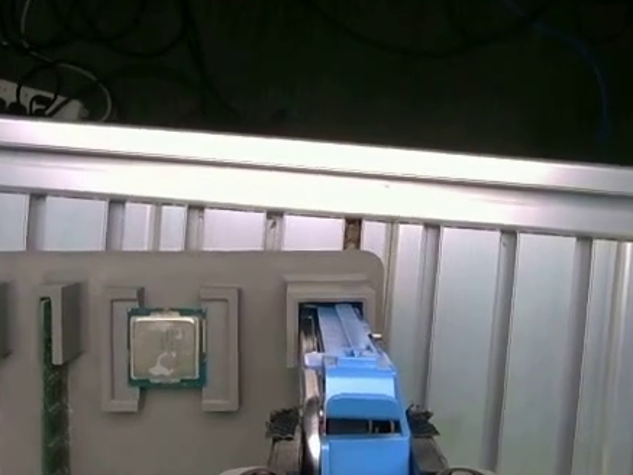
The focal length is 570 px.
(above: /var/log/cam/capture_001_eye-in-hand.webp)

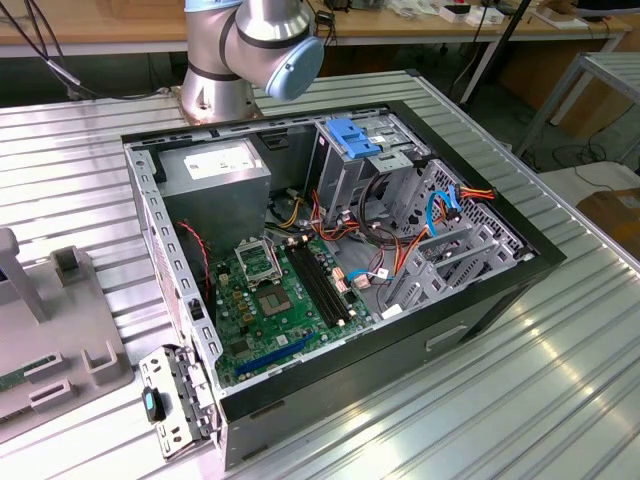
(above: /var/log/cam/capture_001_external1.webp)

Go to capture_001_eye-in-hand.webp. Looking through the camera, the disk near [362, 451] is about 0.133 m away.
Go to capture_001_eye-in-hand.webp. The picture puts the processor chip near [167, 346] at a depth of 0.272 m.
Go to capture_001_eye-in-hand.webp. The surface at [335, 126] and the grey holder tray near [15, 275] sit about 0.880 m from each other.
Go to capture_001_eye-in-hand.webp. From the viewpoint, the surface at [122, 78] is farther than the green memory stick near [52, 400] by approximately 0.827 m.
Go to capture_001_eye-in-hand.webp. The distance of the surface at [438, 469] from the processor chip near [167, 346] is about 0.177 m.
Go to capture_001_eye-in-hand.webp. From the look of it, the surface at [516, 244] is 0.294 m from the camera.
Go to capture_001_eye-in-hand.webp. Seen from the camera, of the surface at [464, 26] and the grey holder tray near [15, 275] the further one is the surface at [464, 26].
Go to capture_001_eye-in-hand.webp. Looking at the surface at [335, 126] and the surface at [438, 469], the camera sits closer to the surface at [438, 469].
